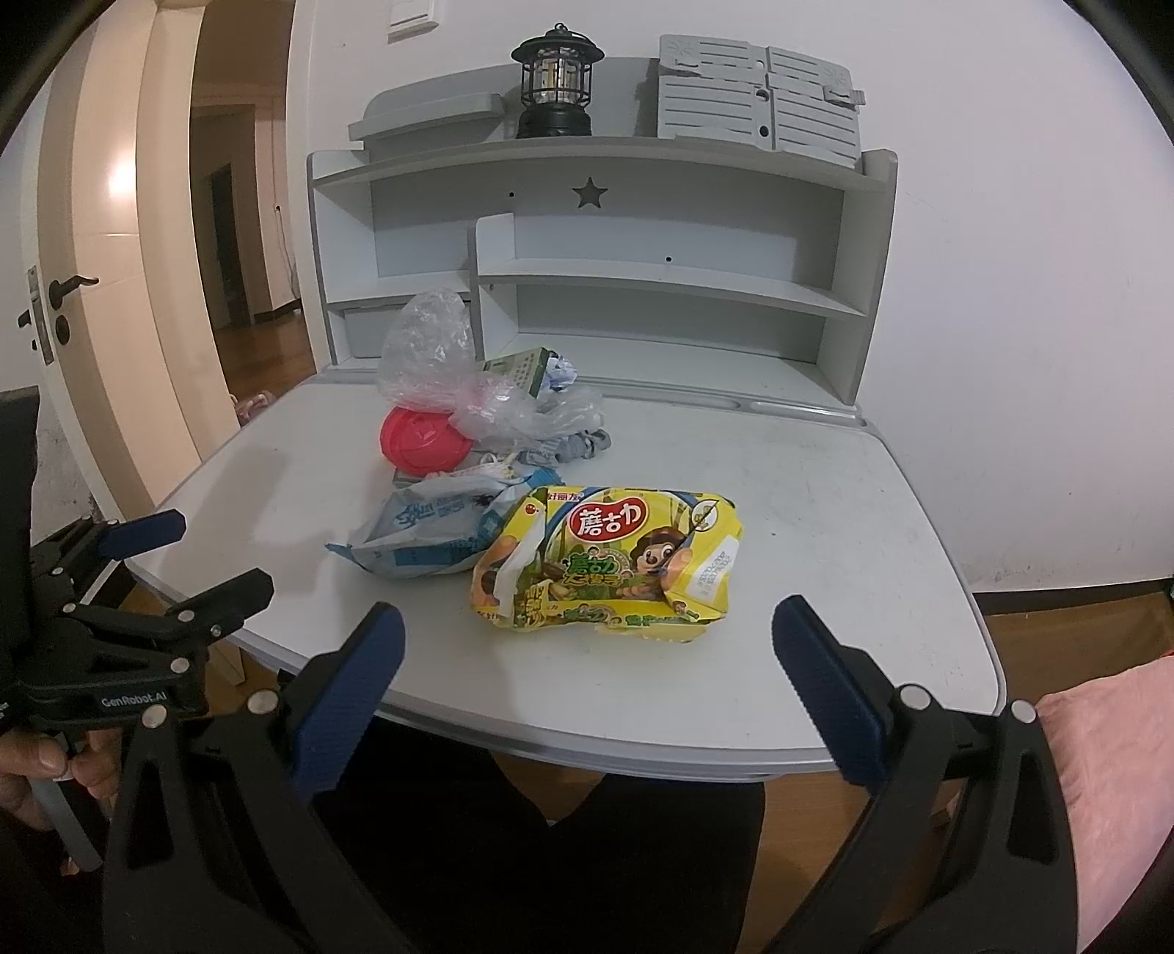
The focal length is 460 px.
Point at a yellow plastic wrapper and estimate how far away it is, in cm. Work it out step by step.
Position in the image: (617, 558)
Edge pixels: (485, 552), (730, 569)
Span in pixels = √((730 - 485)² + (569 - 552)²) = 246 px
True span ≈ 15.0 cm
Depth = focal length · true span / span in pixels = 460 · 15.0 / 246 = 28.0 cm
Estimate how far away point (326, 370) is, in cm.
58.2
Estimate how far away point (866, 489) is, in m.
0.368
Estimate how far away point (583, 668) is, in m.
0.233
